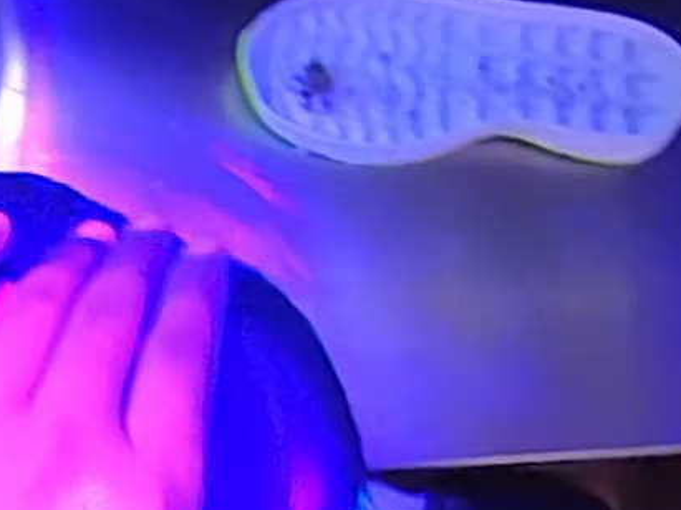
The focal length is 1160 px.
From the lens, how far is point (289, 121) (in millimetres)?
496

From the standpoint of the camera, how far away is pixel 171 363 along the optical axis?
0.933 feet

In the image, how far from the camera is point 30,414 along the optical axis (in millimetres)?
264

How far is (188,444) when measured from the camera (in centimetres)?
26.9

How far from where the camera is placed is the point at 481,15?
0.533 m

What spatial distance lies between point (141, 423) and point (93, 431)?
0.014 meters

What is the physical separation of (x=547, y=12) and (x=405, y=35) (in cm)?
6.9

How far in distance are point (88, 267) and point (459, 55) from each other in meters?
0.265

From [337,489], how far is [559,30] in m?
0.321

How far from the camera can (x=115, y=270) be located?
309 mm

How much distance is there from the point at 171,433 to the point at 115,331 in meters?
0.035

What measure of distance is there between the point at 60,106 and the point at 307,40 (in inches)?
6.77

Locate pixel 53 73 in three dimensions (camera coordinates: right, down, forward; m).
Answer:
(-0.154, -0.097, 0.613)

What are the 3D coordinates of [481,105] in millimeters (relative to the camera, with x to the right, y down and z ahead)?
(63, -67, 520)

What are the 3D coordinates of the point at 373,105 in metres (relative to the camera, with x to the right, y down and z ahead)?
(0.014, -0.066, 0.510)

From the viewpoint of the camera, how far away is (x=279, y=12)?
1.664 ft

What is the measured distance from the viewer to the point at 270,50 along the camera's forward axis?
0.501m

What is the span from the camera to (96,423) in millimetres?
263
